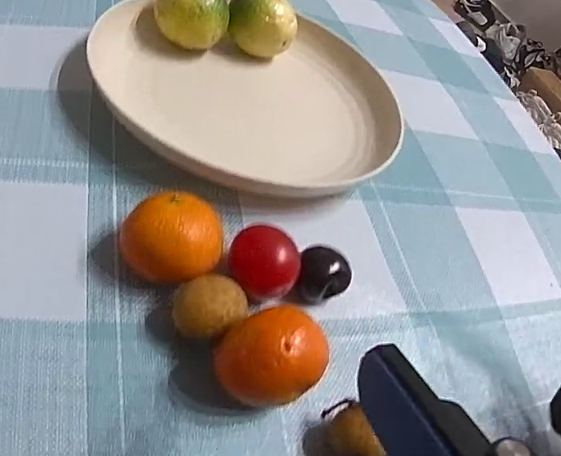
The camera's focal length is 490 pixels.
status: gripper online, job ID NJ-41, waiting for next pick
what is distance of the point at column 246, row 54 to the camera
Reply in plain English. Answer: That's 316 mm.
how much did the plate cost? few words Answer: Can't tell from a photo
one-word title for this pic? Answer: Fruit
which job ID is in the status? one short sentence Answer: The job ID is NJ-41.
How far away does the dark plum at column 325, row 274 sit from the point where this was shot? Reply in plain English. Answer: 203 mm.
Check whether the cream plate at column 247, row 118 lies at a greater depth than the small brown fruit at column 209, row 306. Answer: Yep
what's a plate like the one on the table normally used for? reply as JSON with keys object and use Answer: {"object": "plate", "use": "holding or serving food"}
